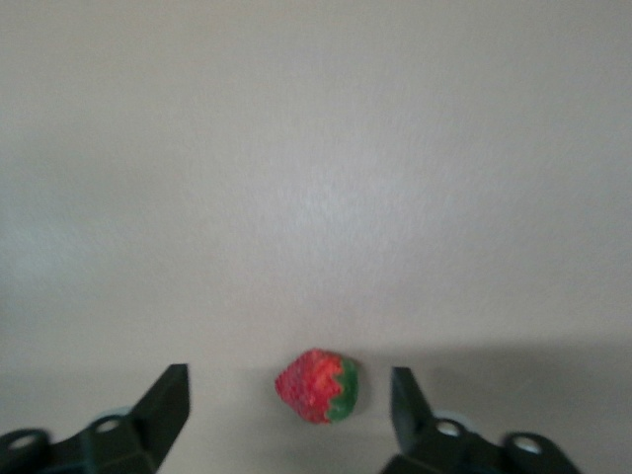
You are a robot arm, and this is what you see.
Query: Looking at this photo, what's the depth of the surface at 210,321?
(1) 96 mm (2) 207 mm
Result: (2)
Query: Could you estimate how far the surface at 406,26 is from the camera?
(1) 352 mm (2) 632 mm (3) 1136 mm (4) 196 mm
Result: (4)
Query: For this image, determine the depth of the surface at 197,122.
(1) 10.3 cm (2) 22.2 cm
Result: (2)
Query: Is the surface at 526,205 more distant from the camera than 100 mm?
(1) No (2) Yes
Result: (2)
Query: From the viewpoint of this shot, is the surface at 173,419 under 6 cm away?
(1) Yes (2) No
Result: (2)
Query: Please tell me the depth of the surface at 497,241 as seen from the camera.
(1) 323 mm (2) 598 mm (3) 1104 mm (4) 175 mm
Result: (4)
